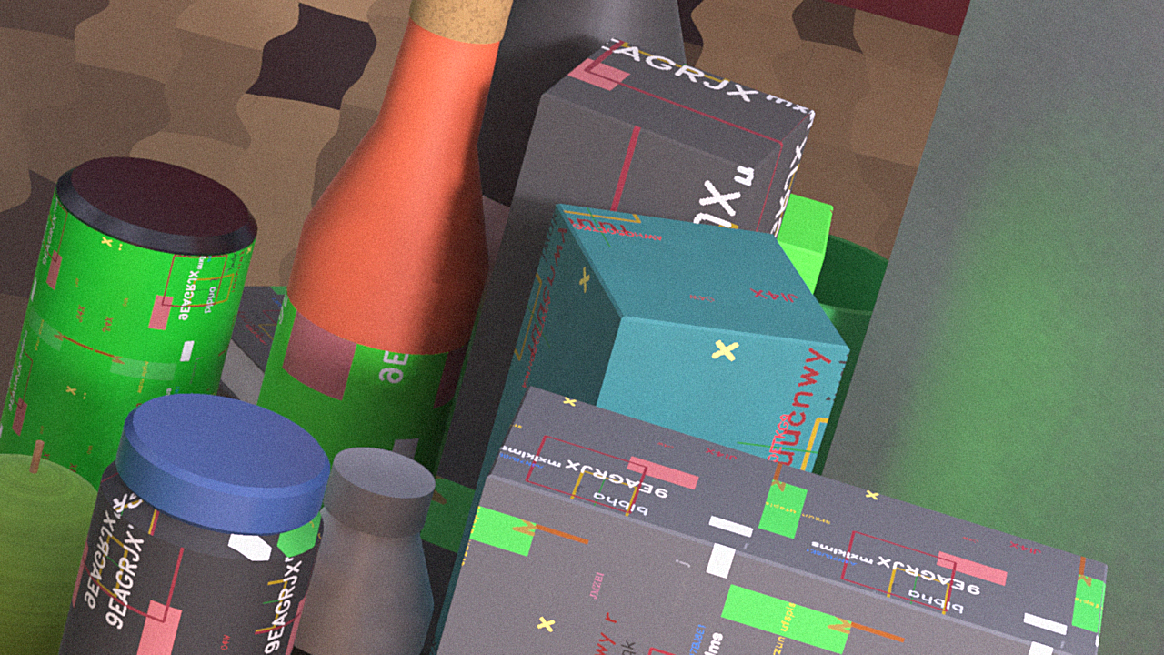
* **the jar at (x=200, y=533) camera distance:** 1.24 m.
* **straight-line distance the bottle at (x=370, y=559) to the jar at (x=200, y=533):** 0.08 m.
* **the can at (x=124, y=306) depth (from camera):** 1.44 m.
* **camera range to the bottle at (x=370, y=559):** 1.30 m.
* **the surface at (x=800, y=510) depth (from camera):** 1.20 m.
